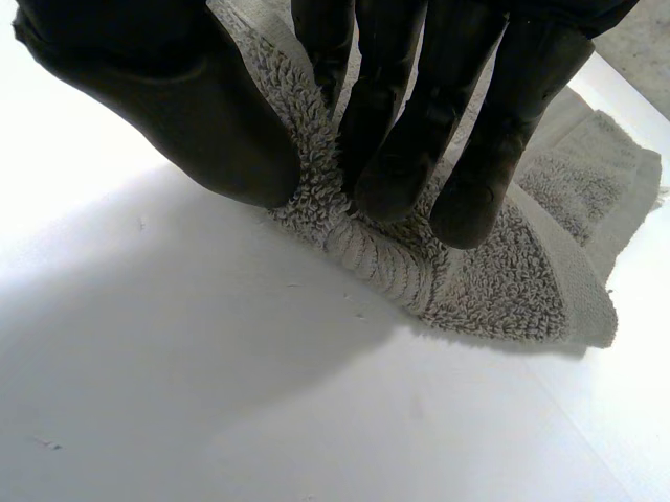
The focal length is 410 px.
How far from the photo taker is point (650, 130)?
47.8 cm

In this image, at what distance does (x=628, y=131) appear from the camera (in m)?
0.45

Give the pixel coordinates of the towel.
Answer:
(492, 283)
